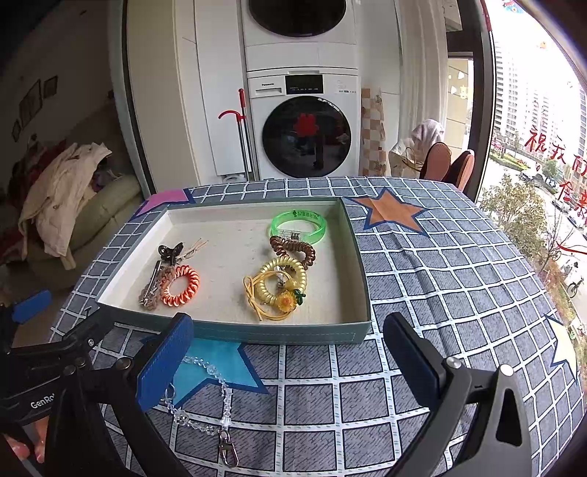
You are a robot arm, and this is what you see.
Give me the depth of the surface at (342, 386). Report lengths in millimeters.
151mm
Out of the surface at (119, 145) and the surface at (307, 430), which is closer in?
the surface at (307, 430)
I want to know how far the surface at (353, 286) is from the camera. Report lengths in millimeters.
223mm
I want to know how far the surface at (247, 274) is from the camera. Report lengths in millimeters.
255mm
Estimate depth: the surface at (181, 299). Report lengths in millimeters.
221mm
distance from camera to the surface at (434, 171) in millimeters?
690mm
How far does the surface at (247, 274) sit from the surface at (307, 430) in millimeters?
177mm
